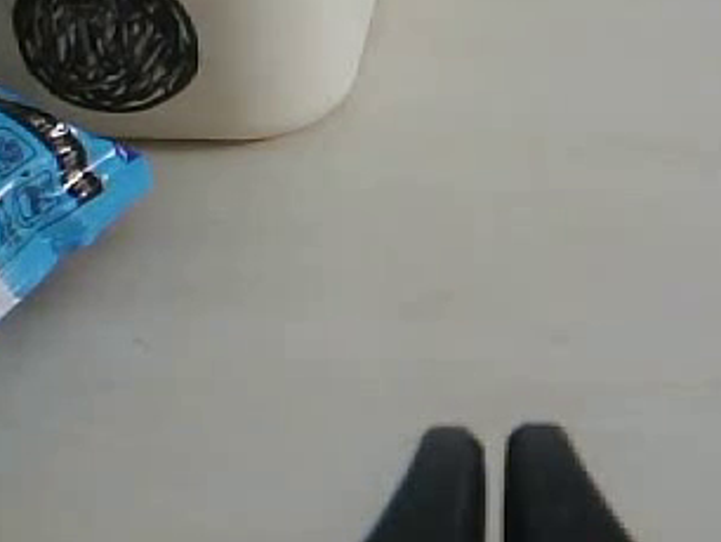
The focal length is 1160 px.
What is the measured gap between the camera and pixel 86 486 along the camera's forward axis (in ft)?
1.149

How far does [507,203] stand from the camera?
1.434 feet

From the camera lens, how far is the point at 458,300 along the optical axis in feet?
1.304

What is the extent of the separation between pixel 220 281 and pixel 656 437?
16.1cm

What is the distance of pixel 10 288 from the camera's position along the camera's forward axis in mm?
388

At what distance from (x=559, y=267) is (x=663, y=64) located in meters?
0.153

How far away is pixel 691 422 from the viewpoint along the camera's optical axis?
345 mm

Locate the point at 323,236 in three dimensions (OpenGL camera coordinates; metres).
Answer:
(-0.013, 0.013, -0.431)

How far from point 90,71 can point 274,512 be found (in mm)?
205

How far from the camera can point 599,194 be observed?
1.432 feet

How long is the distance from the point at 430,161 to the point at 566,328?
111 mm

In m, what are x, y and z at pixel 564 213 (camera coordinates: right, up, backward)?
(0.076, 0.021, -0.429)

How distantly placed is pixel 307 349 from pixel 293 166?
0.107 m

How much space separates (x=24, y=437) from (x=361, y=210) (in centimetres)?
14.2

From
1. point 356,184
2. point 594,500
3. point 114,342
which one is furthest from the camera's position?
point 356,184

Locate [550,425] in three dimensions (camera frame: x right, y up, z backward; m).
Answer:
(0.057, -0.046, -0.346)

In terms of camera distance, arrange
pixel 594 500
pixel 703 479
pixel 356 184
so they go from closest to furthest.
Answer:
pixel 594 500 < pixel 703 479 < pixel 356 184

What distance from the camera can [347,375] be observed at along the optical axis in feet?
1.229

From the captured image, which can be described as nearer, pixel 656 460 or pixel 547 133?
pixel 656 460

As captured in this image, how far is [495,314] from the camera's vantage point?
0.389 metres

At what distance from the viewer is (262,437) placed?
1.175 feet

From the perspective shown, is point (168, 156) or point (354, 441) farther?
point (168, 156)
